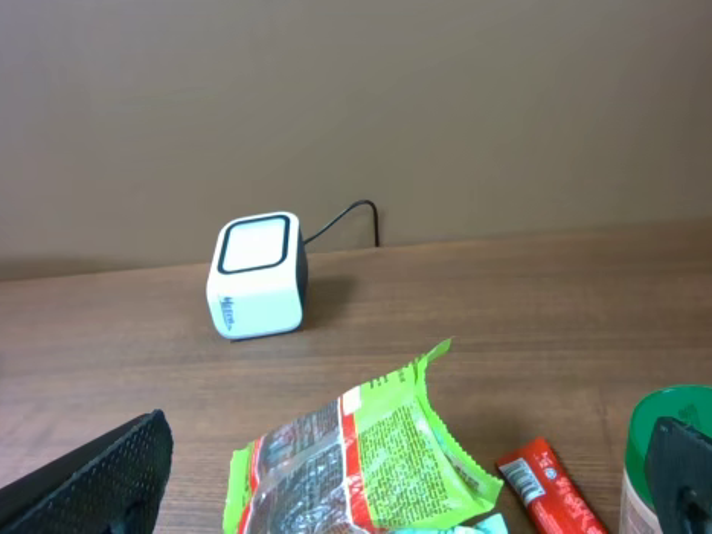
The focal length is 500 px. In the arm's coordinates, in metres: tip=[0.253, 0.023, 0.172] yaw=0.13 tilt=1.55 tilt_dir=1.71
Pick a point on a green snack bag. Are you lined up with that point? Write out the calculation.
Green snack bag: pixel (360, 470)
Going straight down, the gripper lands: below the picture
Offset right in the picture ≈ -0.044 m
Offset up in the picture ≈ 0.110 m
Picture right, in the arm's axes = (cos(yaw), sin(yaw)) = (cos(0.13), sin(0.13)) = (0.992, 0.130)
Picture up, in the arm's axes = (-sin(yaw), cos(yaw)) = (-0.130, 0.992)
Move = offset right × picture right + offset up × picture up = -0.044 × (0.992, 0.130) + 0.110 × (-0.130, 0.992) = (-0.058, 0.103) m
Goal = tip + move = (0.253, 0.023) + (-0.058, 0.103) = (0.195, 0.126) m
Length of the move = √((-0.058)² + 0.103²) = 0.118 m
Lined up (within 0.02 m)? 0.118 ≥ 0.02, so no
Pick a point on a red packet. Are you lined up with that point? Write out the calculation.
Red packet: pixel (557, 508)
Going straight down, the gripper lands: below the picture
Offset right in the picture ≈ 0.055 m
Offset up in the picture ≈ 0.110 m
Picture right, in the arm's axes = (cos(yaw), sin(yaw)) = (cos(0.13), sin(0.13)) = (0.992, 0.130)
Picture up, in the arm's axes = (-sin(yaw), cos(yaw)) = (-0.130, 0.992)
Move = offset right × picture right + offset up × picture up = 0.055 × (0.992, 0.130) + 0.110 × (-0.130, 0.992) = (0.040, 0.116) m
Goal = tip + move = (0.253, 0.023) + (0.040, 0.116) = (0.293, 0.139) m
Length of the move = √(0.040² + 0.116²) = 0.123 m
Lined up (within 0.02 m)? 0.123 ≥ 0.02, so no
